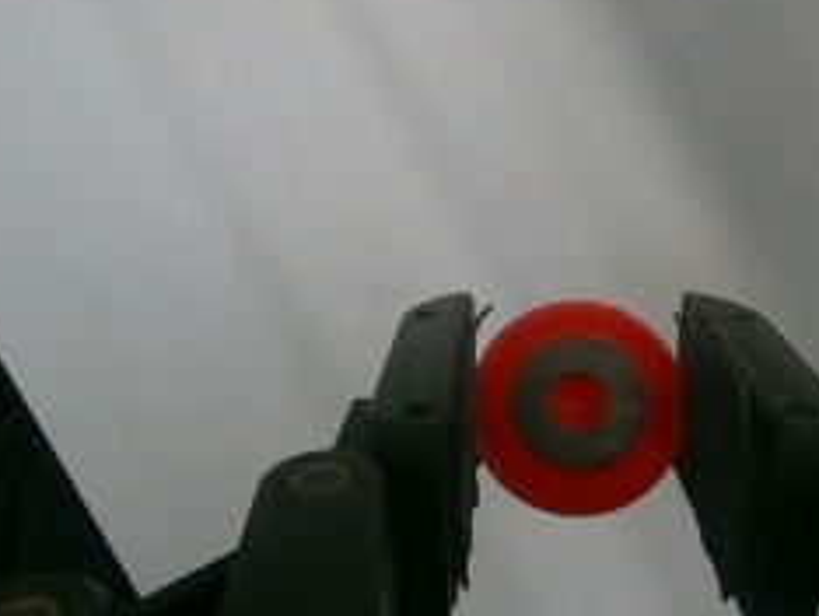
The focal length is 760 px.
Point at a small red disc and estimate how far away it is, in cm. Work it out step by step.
Position in the image: (575, 369)
Opposite edges: (579, 302), (579, 516)
Apparent size = 516 − 302 = 214 px
Physical size ≈ 2.7 cm
Depth = focal length × physical size / apparent size = 760 × 2.7 / 214 = 9.6 cm
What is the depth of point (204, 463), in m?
0.194
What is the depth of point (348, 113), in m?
0.191
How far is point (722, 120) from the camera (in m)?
0.186
